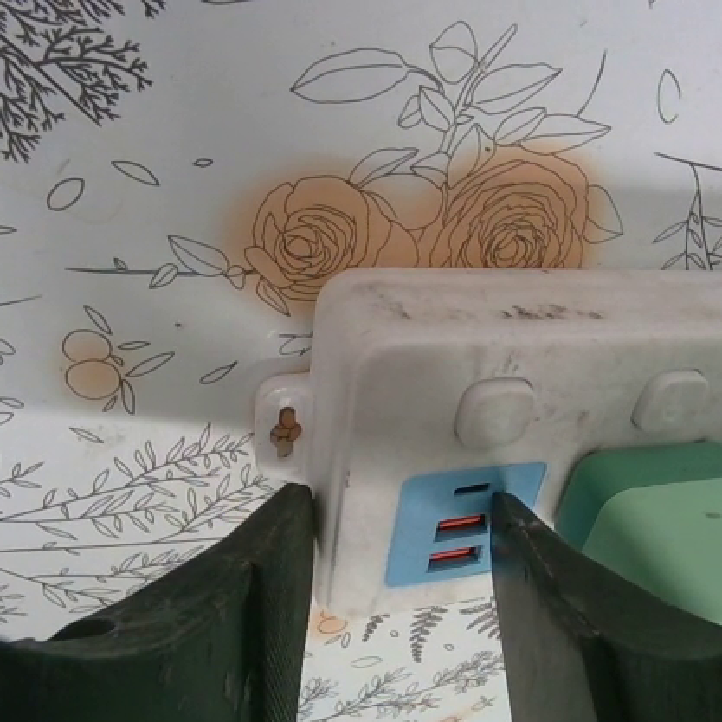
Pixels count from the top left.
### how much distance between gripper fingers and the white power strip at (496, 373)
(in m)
Around 0.040 meters.

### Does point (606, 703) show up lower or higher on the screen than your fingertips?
Lower.

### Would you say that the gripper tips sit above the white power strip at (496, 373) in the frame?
No.

